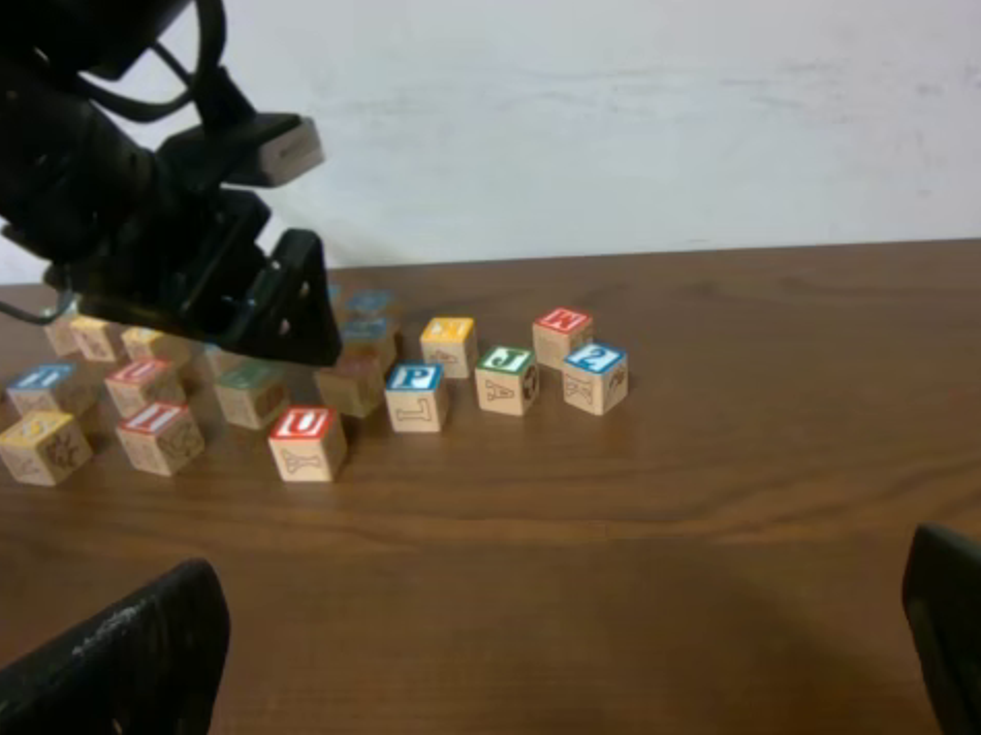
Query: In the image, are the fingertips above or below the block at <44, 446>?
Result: below
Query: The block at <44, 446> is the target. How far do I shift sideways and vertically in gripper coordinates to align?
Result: left: 28.4 cm, down: 12.9 cm
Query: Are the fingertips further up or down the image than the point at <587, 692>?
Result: up
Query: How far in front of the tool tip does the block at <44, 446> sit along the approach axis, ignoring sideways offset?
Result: about 24.7 cm
